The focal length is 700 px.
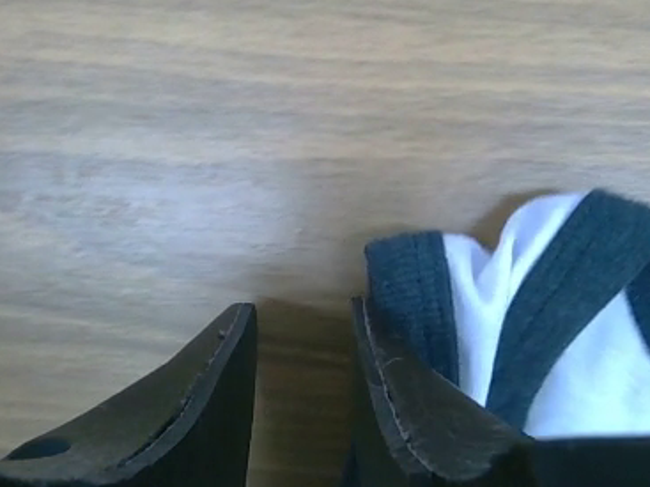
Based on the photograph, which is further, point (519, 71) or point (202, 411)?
point (519, 71)

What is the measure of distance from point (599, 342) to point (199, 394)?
0.310ft

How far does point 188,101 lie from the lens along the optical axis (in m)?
0.155

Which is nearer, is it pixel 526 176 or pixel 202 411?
pixel 202 411

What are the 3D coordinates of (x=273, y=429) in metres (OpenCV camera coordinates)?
(-0.011, 0.042, 0.158)

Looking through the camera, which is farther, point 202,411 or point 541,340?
point 541,340

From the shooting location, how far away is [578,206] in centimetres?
15.0

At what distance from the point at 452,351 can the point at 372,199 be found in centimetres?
3.7

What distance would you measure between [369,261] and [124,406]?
73 millimetres

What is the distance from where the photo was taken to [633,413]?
5.92 inches

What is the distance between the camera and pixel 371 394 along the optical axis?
0.311 ft

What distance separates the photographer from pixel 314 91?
154 mm

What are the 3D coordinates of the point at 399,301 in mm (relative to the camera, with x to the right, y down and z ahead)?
(16, 12, 147)

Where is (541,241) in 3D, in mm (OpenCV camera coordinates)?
(46, 0, 148)

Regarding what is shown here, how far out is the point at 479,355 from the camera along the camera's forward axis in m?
0.148

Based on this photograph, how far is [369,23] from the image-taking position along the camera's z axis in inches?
6.01

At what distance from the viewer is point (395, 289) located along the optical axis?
0.148 meters

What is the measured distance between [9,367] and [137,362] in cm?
2.9

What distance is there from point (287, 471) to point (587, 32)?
118mm

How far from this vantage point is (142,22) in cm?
15.4
